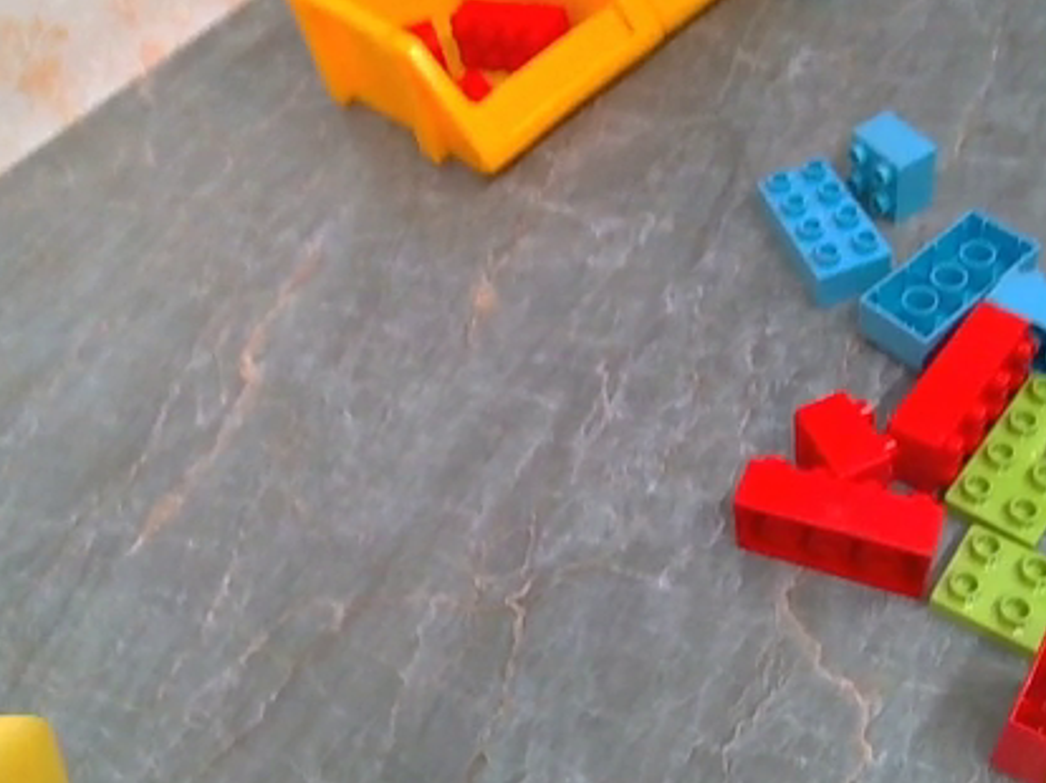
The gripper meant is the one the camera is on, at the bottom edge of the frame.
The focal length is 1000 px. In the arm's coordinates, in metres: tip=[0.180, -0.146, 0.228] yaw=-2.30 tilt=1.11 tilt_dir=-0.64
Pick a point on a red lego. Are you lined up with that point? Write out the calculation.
Red lego: pixel (870, 534)
Spot straight below the gripper: below the image
Offset right in the image ~ 0.062 m
Offset up in the image ~ 0.124 m
Image right, in the arm's axes = (cos(yaw), sin(yaw)) = (cos(-2.30), sin(-2.30)) = (-0.666, -0.746)
Image up, in the arm's axes = (-sin(yaw), cos(yaw)) = (0.746, -0.666)
Move = offset right * image right + offset up * image up = 0.062 * (-0.666, -0.746) + 0.124 * (0.746, -0.666) = (0.051, -0.129) m
Goal = tip + move = (0.180, -0.146) + (0.051, -0.129) = (0.231, -0.275) m
Distance to move = sqrt(0.051**2 + (-0.129)**2) = 0.139 m
Lined up (within 0.02 m)? 0.139 >= 0.02, so no
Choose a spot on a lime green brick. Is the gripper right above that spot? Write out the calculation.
Lime green brick: pixel (1004, 589)
Spot straight below the gripper: below the image
Offset right in the image ~ 0.103 m
Offset up in the image ~ 0.110 m
Image right, in the arm's axes = (cos(yaw), sin(yaw)) = (cos(-2.30), sin(-2.30)) = (-0.666, -0.746)
Image up, in the arm's axes = (-sin(yaw), cos(yaw)) = (0.746, -0.666)
Move = offset right * image right + offset up * image up = 0.103 * (-0.666, -0.746) + 0.110 * (0.746, -0.666) = (0.013, -0.150) m
Goal = tip + move = (0.180, -0.146) + (0.013, -0.150) = (0.193, -0.296) m
Distance to move = sqrt(0.013**2 + (-0.150)**2) = 0.151 m
Lined up (within 0.02 m)? 0.151 >= 0.02, so no
